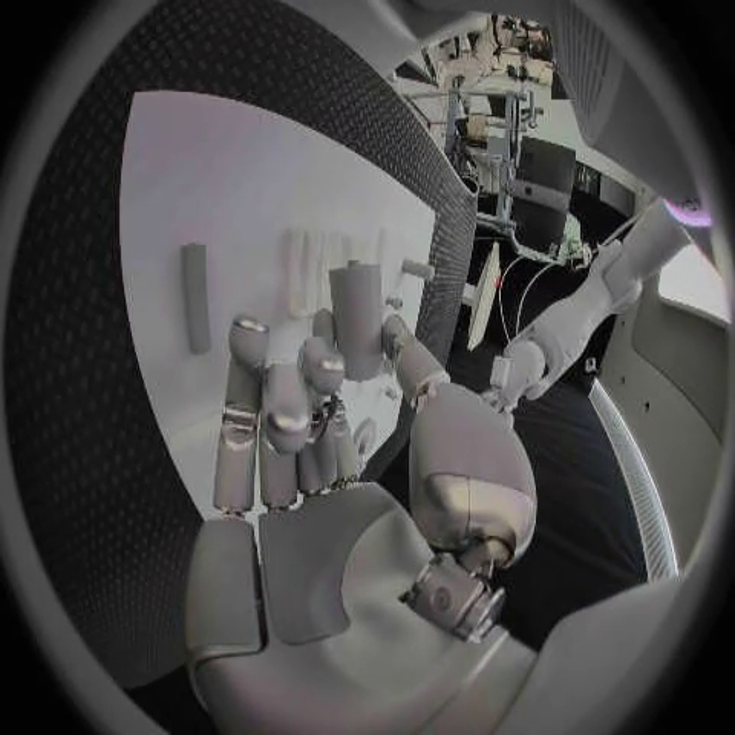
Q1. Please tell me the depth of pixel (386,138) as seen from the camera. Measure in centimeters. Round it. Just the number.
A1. 18

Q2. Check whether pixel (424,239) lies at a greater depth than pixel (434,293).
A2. No

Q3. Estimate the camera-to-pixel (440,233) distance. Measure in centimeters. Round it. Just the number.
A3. 36

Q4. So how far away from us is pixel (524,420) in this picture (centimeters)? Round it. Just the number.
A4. 147

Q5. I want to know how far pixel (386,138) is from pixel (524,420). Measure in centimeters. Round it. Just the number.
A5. 201

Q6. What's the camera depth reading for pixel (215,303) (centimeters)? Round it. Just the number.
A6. 11

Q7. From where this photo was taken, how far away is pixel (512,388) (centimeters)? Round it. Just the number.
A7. 34

